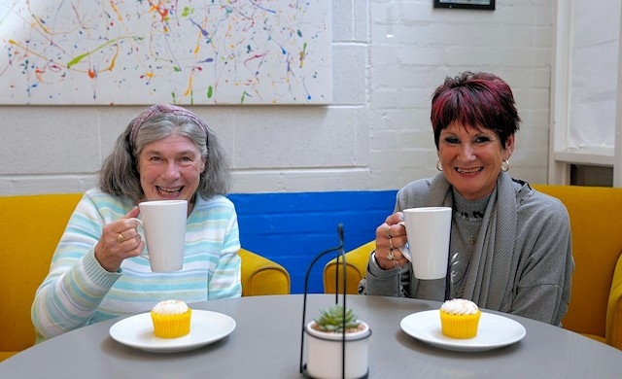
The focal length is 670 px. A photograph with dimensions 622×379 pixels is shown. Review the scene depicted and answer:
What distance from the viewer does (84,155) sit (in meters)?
2.66

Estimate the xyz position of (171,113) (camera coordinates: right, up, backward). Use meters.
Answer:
(-0.38, 0.21, -1.83)

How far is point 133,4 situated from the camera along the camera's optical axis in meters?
2.61

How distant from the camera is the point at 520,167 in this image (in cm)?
312

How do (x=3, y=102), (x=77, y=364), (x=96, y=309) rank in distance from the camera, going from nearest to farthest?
1. (x=77, y=364)
2. (x=96, y=309)
3. (x=3, y=102)

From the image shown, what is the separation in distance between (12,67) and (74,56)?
23 centimetres

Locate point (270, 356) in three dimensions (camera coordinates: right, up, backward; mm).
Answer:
(-67, -275, -1110)

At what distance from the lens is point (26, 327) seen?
2.15 meters

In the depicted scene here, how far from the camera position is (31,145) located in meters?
2.61

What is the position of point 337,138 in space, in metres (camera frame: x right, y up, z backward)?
(0.11, 0.22, -2.88)

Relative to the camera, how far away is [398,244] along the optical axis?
1.43m

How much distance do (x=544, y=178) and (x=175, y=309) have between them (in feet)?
7.88

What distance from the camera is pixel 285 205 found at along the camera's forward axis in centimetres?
284

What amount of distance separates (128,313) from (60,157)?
3.99ft

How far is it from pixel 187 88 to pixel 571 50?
1.69 m

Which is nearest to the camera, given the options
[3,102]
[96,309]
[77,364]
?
[77,364]

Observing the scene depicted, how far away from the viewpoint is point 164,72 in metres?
2.67

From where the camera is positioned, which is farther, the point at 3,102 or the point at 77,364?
the point at 3,102

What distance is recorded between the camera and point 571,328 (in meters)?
2.33

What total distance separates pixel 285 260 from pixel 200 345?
1743 mm

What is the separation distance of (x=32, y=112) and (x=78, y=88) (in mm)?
197

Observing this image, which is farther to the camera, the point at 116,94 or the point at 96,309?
the point at 116,94

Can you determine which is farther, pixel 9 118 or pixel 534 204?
pixel 9 118
